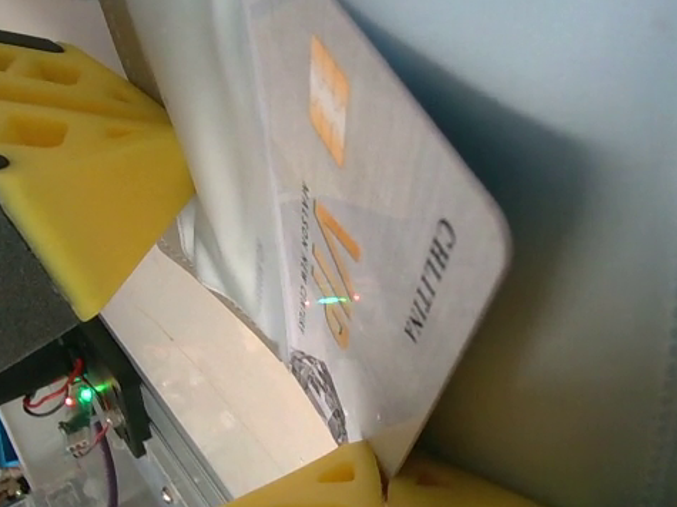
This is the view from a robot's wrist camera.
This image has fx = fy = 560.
From this vantage point, how far off is the surface at <424, 496>, in mm? Just the number.
=> 71
How do the surface at <74, 37> and the surface at <174, 104> compare, which is closer to the camera?
=> surface at <174, 104>
Is the surface at <154, 145> more distant from the camera than 47 mm?
=> Yes
